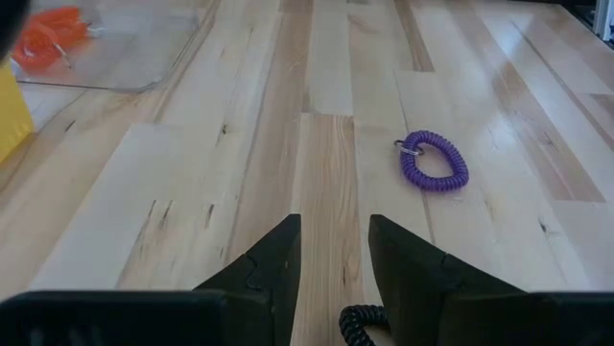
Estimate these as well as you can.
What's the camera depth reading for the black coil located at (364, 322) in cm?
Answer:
14.9 centimetres
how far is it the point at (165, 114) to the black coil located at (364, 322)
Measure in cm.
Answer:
21.2 centimetres
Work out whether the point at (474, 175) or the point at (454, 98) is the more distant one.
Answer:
the point at (454, 98)
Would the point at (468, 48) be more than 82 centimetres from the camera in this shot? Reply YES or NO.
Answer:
NO
